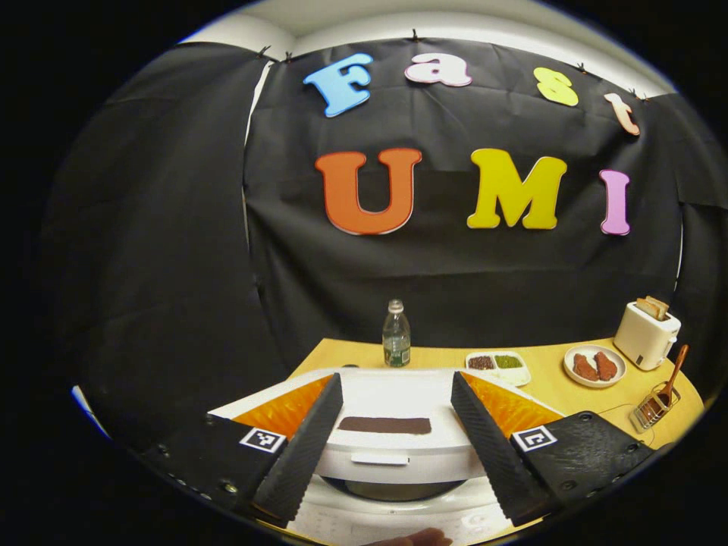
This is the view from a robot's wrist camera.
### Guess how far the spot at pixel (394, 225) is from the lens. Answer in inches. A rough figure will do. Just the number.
29

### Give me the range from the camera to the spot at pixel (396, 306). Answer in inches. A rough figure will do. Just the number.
20

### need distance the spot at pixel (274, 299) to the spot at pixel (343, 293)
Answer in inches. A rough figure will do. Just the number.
11

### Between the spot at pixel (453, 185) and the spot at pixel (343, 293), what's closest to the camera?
spot at pixel (453, 185)

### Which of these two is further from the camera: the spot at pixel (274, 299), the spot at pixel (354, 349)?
spot at pixel (274, 299)

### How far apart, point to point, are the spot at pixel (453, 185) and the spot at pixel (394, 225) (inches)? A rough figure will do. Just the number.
9

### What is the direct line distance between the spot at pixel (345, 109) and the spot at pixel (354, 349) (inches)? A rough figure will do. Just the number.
35

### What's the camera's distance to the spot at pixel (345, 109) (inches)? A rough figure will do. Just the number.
25

